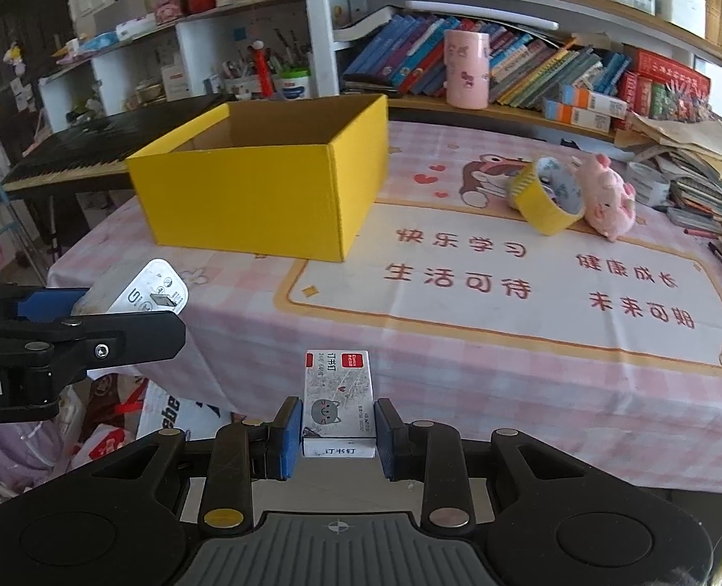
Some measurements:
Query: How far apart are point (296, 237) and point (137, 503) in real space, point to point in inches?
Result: 12
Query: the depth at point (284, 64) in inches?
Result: 34
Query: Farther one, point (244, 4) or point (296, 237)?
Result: point (244, 4)
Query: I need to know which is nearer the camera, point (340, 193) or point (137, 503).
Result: point (137, 503)
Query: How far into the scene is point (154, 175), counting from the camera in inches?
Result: 13
